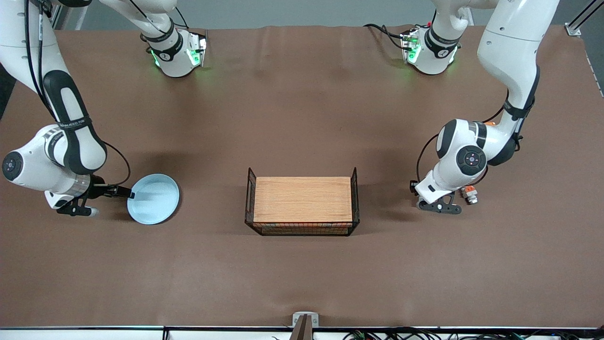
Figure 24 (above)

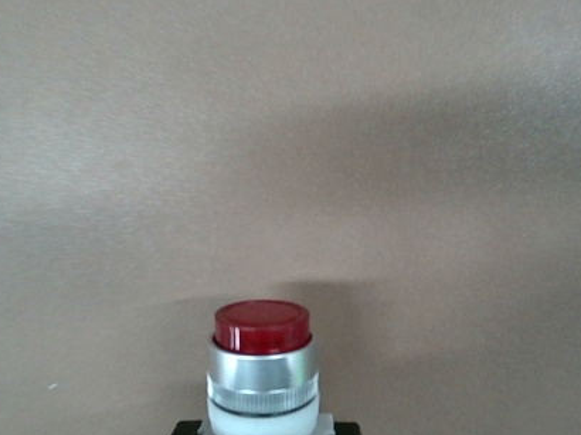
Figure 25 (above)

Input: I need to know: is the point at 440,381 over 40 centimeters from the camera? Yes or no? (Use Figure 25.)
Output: no
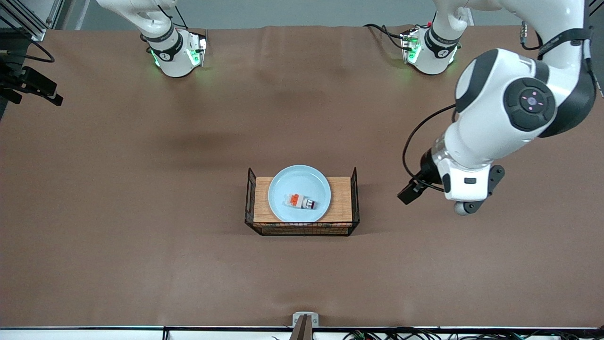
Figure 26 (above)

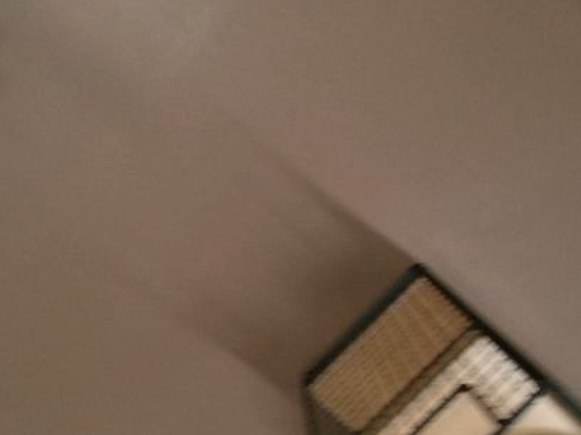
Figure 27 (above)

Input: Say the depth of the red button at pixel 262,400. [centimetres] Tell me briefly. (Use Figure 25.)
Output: Its depth is about 12.3 centimeters.
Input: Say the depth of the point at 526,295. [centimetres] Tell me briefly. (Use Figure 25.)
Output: Roughly 16.5 centimeters.
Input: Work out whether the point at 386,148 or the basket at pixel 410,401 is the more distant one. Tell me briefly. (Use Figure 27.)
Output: The point at 386,148 is more distant.
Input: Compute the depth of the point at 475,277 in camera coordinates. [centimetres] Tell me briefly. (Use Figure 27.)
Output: It's roughly 50.8 centimeters from the lens.
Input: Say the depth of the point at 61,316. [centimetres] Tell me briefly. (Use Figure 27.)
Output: Around 50.5 centimeters.
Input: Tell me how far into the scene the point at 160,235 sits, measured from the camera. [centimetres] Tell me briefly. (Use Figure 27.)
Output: Estimated at 49.6 centimeters.
